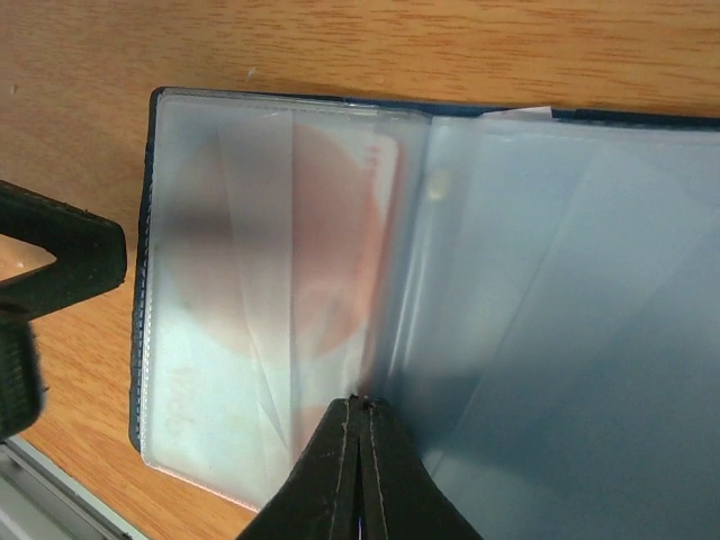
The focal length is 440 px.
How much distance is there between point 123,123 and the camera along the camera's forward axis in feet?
0.42

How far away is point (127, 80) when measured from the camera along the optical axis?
0.13 metres

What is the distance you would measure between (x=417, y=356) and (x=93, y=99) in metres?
0.12

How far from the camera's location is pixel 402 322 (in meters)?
0.09

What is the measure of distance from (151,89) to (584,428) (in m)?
0.13

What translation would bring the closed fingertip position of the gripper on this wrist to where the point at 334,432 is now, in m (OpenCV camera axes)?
(-0.004, -0.005, -0.019)

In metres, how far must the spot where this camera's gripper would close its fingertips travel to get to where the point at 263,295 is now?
0.04

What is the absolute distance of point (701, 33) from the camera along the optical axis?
0.07m

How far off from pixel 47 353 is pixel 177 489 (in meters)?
0.07

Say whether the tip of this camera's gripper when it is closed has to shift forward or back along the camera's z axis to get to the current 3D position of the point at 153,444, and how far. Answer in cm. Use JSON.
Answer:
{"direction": "forward", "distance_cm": 2.8}

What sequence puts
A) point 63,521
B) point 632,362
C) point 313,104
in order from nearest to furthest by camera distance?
point 632,362 < point 313,104 < point 63,521

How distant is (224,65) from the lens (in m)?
0.11

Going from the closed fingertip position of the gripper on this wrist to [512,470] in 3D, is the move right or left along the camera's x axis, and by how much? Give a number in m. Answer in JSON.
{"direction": "right", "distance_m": 0.029}

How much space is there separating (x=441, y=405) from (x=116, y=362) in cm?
10.6

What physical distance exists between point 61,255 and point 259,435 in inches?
2.49

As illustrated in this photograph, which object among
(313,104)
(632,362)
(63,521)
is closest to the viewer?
(632,362)

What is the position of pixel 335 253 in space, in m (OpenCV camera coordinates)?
(-0.004, -0.003, 0.092)

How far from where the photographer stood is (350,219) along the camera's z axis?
90mm

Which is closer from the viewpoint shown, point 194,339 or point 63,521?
point 194,339

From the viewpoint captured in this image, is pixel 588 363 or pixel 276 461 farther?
pixel 276 461

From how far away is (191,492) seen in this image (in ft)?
0.42

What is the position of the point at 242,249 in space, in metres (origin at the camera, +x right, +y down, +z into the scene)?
(-0.026, -0.004, 0.102)

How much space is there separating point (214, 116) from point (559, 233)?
78mm

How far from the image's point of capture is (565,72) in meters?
0.08

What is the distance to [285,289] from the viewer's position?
0.10m

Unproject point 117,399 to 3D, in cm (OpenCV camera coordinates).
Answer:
(-7.6, 4.2, 14.0)

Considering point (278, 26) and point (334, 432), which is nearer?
point (334, 432)
